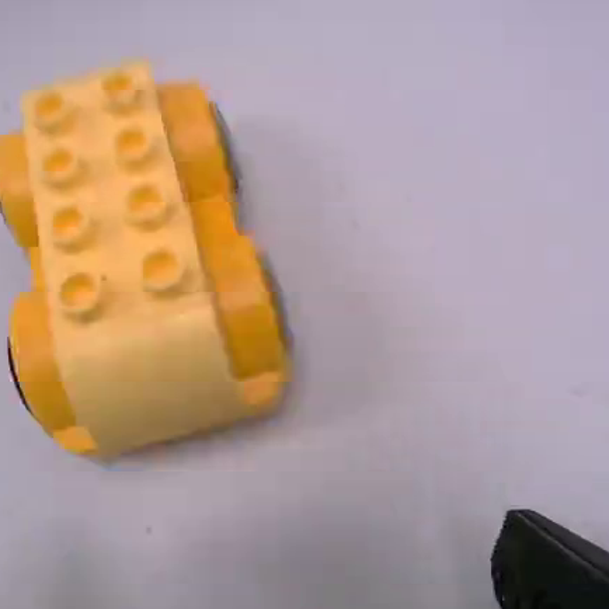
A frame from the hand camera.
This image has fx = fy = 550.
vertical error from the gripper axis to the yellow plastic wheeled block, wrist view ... up by 4.0 cm
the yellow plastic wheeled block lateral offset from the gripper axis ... left by 1.9 cm
